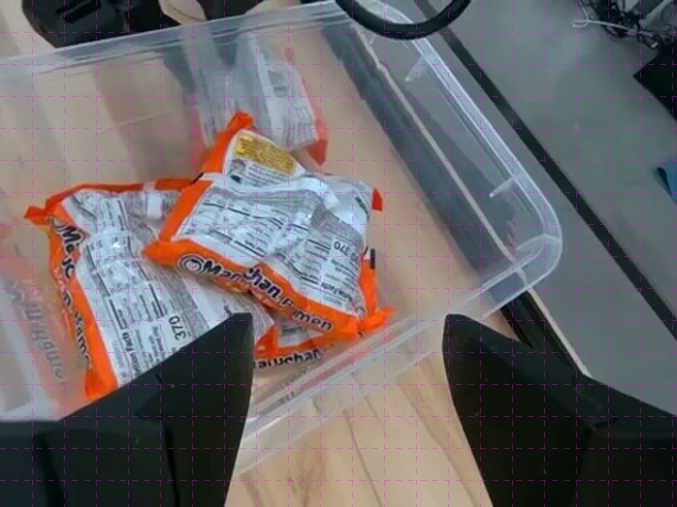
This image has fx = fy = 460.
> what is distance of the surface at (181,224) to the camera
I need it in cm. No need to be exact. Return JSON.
{"estimate_cm": 23}
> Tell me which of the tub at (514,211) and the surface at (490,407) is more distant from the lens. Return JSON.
{"estimate": "tub at (514,211)"}
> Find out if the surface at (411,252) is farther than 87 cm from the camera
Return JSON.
{"estimate": false}
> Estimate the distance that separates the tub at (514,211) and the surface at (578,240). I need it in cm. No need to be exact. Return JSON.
{"estimate_cm": 181}
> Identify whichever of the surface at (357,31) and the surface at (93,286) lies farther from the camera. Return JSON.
{"estimate": "surface at (357,31)"}
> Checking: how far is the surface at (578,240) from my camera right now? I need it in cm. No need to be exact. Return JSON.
{"estimate_cm": 187}
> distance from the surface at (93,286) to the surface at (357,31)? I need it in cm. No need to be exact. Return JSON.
{"estimate_cm": 23}
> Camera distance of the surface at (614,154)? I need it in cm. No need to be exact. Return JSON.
{"estimate_cm": 220}
